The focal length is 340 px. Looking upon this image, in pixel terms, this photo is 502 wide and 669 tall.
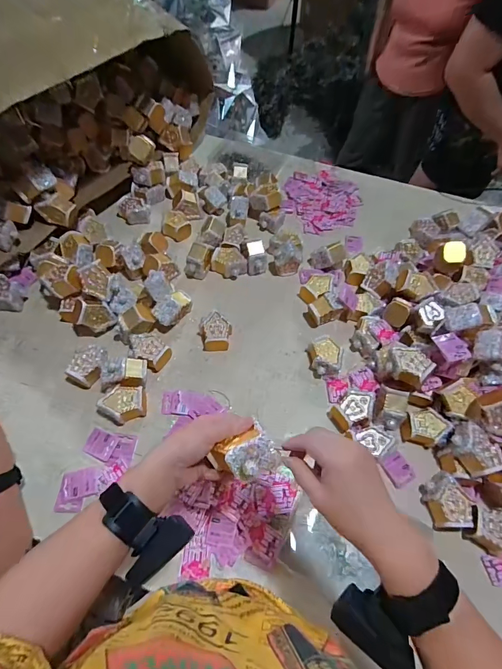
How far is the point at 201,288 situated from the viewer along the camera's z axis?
33.17 inches

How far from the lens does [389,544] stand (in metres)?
0.297

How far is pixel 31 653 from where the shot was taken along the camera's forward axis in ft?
0.833

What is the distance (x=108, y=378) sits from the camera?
65.4 centimetres

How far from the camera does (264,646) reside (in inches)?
11.76

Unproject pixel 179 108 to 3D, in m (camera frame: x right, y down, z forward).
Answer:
(-0.202, -0.640, 0.973)

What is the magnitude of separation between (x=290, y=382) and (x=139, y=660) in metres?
0.528

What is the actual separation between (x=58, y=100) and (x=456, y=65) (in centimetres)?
100.9

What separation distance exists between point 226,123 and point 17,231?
4.991 ft

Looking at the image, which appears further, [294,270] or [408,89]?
[408,89]

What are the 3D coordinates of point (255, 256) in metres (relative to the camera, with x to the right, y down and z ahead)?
(0.010, -0.190, 0.838)

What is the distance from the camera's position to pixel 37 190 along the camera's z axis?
763 mm

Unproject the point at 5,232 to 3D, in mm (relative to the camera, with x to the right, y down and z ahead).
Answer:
(-535, -223, 752)

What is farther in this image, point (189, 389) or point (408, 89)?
point (408, 89)

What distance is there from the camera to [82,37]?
0.657 m

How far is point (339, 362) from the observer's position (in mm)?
703

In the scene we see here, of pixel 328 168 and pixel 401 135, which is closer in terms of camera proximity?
pixel 328 168

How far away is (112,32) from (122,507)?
34.30 inches

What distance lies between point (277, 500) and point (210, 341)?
331 millimetres

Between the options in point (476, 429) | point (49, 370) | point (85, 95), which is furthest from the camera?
point (85, 95)

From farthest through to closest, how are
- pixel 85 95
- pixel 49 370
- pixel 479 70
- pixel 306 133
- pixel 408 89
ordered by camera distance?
pixel 306 133 → pixel 408 89 → pixel 479 70 → pixel 85 95 → pixel 49 370

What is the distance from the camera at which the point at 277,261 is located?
83.5cm

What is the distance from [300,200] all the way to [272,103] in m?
1.590
